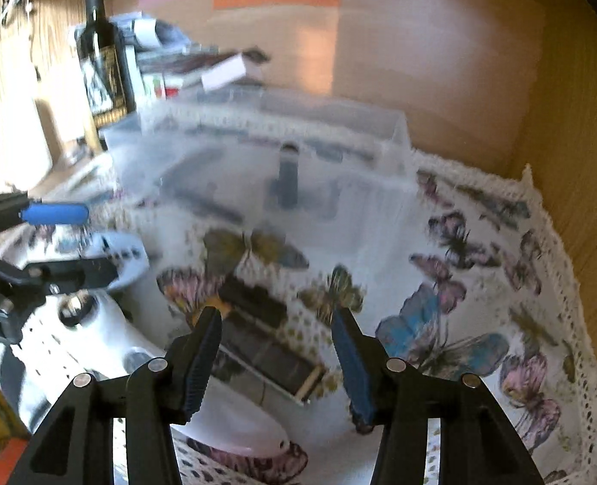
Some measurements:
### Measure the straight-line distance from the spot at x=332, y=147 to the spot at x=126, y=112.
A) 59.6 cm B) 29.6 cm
B) 29.6 cm

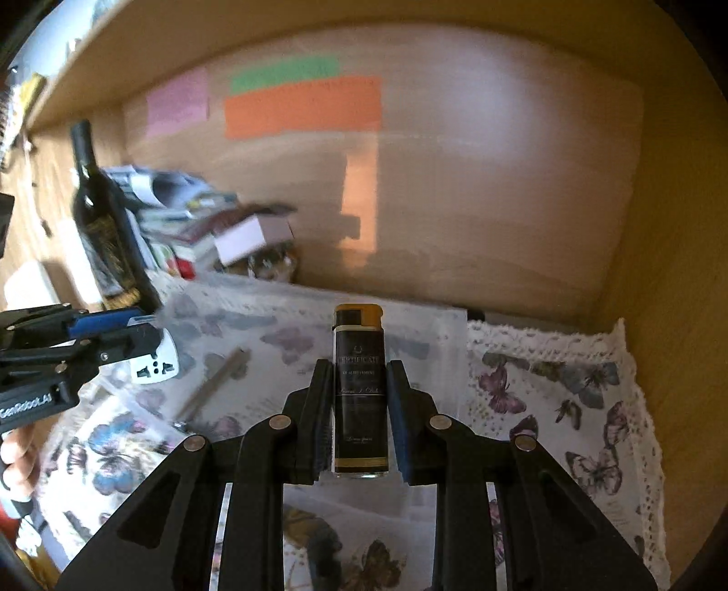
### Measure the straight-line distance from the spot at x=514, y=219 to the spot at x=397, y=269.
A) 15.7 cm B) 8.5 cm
A) 15.7 cm

